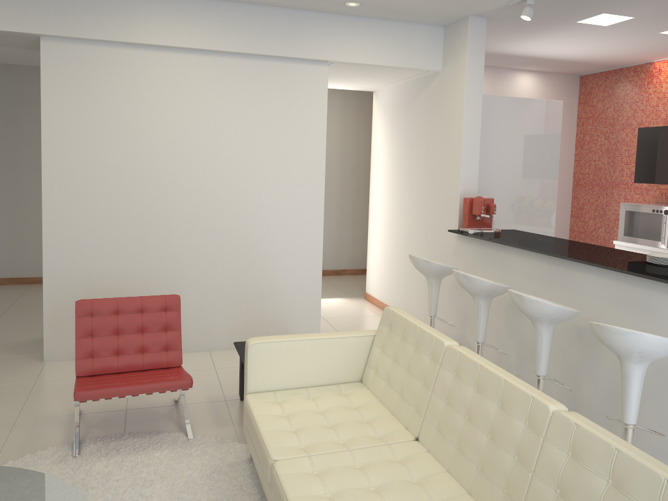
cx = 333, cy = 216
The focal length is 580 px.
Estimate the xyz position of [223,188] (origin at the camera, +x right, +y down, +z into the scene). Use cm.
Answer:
(-102, -26, 533)

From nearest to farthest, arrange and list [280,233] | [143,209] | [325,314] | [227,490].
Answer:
[227,490]
[143,209]
[280,233]
[325,314]

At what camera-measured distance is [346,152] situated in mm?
9277

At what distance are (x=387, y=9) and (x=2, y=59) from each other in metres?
3.97

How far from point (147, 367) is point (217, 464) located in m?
0.93

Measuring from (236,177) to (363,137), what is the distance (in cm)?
432

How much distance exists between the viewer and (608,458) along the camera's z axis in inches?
71.8

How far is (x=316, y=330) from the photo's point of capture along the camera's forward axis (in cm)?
574

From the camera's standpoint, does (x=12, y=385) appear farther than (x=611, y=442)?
Yes

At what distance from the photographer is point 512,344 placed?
4.66 metres

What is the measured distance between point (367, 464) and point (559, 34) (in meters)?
4.98

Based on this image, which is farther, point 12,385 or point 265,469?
point 12,385

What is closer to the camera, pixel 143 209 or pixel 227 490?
pixel 227 490

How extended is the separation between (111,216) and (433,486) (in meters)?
3.71

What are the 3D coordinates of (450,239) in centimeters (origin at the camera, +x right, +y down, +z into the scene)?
(113, 23, 562)

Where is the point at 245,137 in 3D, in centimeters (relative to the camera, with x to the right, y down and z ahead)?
(-82, -73, 535)

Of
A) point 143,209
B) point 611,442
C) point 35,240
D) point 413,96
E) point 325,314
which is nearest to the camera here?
point 611,442

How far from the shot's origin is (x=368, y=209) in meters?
9.49

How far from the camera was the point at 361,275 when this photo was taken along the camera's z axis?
9.48 metres

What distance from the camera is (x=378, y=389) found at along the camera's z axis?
3341mm

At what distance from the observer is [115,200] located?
5055mm

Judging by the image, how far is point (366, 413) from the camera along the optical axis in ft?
10.3

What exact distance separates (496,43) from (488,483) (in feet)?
17.2
